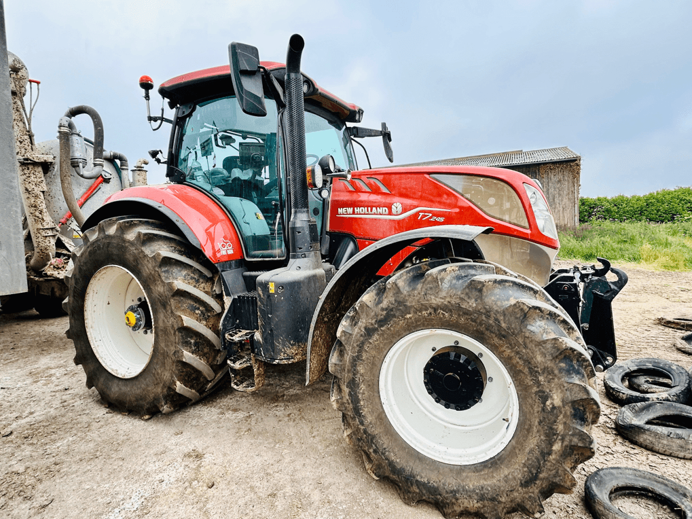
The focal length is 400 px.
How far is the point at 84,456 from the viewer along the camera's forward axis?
7.82ft

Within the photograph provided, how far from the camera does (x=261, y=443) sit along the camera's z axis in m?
2.45

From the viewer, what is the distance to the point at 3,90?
91.5 inches

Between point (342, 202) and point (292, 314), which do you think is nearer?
point (292, 314)

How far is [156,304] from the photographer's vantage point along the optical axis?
2.62 m

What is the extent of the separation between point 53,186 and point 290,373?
4.87 metres

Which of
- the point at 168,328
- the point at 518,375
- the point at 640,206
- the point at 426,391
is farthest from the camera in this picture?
the point at 640,206

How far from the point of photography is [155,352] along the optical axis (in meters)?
2.66

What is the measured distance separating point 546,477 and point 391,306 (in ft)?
3.05

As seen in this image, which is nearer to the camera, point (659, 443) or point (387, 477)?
point (387, 477)

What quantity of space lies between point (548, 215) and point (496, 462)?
147 cm

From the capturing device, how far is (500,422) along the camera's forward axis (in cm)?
185

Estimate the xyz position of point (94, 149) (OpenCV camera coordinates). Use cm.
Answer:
(-305, -134, 481)

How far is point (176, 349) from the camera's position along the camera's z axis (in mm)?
2537

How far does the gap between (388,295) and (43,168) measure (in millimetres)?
5426

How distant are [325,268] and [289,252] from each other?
0.89 ft

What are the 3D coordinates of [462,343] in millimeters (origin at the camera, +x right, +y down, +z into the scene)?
(552, 396, 1879)

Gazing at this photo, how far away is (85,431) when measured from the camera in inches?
105

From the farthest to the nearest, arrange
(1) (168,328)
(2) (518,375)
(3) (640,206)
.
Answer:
(3) (640,206) > (1) (168,328) > (2) (518,375)

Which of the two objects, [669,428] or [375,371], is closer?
[375,371]

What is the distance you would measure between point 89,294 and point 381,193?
7.71 feet

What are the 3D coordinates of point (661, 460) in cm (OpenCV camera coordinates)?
(177, 113, 224)

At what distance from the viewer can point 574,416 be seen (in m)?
1.58
